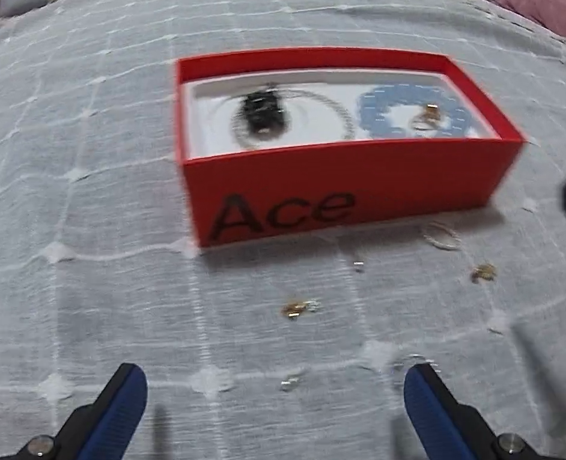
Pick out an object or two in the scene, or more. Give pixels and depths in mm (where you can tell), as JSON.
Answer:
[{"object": "red box", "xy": [348, 194], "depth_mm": 172}, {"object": "small pearl ring", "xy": [439, 236]}]

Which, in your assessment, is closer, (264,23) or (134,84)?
(134,84)

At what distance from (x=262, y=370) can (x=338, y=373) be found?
31 mm

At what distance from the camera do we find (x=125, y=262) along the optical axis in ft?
0.556

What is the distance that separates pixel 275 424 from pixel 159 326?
0.212ft

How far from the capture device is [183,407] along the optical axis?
0.421 feet

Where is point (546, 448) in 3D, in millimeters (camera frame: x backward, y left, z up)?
(-115, -123, -95)

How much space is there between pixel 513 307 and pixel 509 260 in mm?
31

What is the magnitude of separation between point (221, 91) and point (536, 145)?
26.3 cm

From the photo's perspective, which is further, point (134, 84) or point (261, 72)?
point (134, 84)

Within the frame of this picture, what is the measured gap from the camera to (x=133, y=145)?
0.226m

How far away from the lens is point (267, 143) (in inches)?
7.00

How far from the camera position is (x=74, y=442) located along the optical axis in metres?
0.065

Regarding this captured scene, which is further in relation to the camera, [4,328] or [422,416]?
[4,328]

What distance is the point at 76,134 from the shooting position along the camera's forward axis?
9.25 inches

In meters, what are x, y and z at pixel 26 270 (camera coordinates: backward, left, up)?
(-0.161, 0.135, -0.018)

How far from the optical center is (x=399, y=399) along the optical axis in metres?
0.135

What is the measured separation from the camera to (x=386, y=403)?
0.133 meters
